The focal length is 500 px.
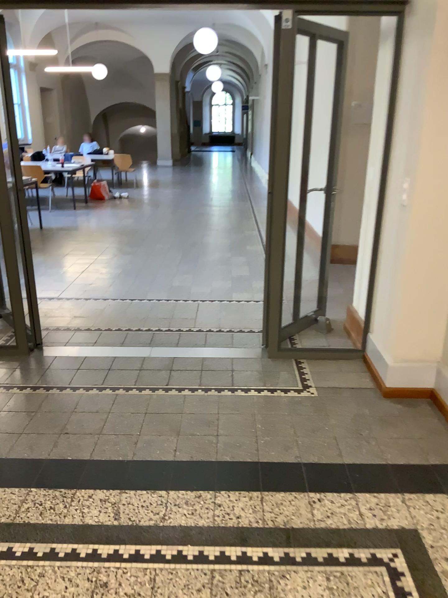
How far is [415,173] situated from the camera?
8.40 ft

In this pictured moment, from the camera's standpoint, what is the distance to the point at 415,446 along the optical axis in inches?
97.0

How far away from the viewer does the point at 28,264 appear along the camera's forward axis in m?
3.31

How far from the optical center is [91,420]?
265 centimetres

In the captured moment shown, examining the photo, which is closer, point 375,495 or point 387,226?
point 375,495

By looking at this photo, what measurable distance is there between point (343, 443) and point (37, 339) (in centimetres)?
216

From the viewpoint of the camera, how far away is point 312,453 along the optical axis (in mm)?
2406

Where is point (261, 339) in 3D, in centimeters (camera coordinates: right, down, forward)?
(27, 33, 354)

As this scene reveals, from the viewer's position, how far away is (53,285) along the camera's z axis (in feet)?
15.4

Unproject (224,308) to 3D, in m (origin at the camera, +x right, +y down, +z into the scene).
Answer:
(0.01, 0.14, 4.28)

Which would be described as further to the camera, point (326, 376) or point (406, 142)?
point (326, 376)

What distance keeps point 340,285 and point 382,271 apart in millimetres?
1960

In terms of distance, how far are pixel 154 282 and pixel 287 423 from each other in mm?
2524

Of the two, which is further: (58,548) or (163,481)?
(163,481)

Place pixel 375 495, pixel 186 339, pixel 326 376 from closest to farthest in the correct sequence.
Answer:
pixel 375 495, pixel 326 376, pixel 186 339

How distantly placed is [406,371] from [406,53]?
173 centimetres

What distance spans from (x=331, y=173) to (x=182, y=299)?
1731 millimetres

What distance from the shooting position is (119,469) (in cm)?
227

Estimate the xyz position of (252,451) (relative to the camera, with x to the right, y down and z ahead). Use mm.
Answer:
(141, 772, 2418)

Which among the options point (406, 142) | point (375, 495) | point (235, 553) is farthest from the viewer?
point (406, 142)

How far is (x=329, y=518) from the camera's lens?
2.01 meters

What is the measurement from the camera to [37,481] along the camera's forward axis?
7.19 ft

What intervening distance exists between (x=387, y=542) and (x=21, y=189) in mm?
2832
